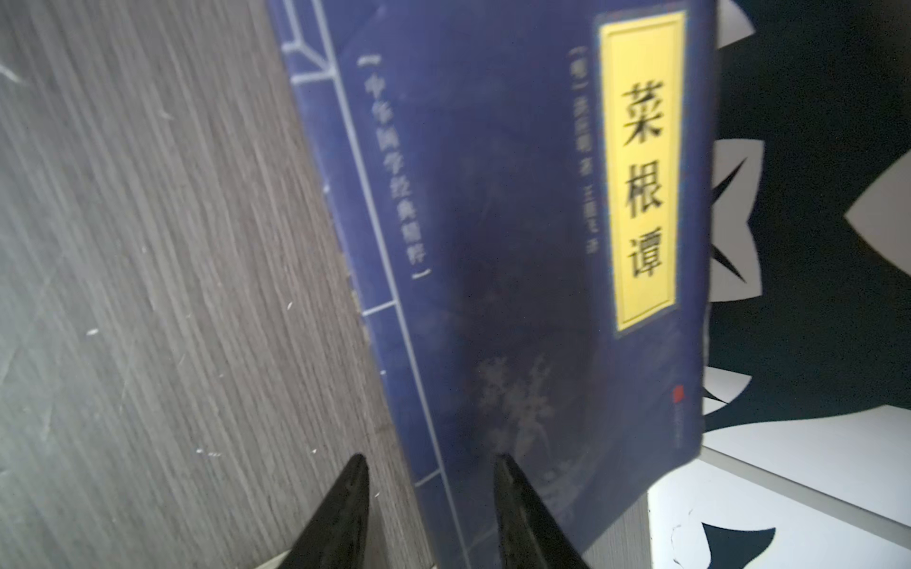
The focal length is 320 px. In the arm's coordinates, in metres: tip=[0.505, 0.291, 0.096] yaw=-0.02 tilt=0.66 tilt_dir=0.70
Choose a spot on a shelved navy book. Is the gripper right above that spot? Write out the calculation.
Shelved navy book: at (510, 127)
Going straight down, the gripper lands at: (419, 458)
Error right in the picture ≈ 0.018 m
Error up in the picture ≈ 0.092 m
Picture right, in the arm's axes = (cos(yaw), sin(yaw)) = (cos(-0.02), sin(-0.02)) = (1.000, -0.020)
Picture up, in the arm's axes = (-sin(yaw), cos(yaw)) = (0.020, 1.000)
Move = error right × picture right + error up × picture up = 0.018 × (1.000, -0.020) + 0.092 × (0.020, 1.000) = (0.020, 0.092) m
Target = tip + move = (0.505, 0.291) + (0.020, 0.092) = (0.525, 0.383) m
Distance to move = √(0.020² + 0.092²) = 0.094 m
Lined up (within 0.02 m)? 0.094 ≥ 0.02, so no
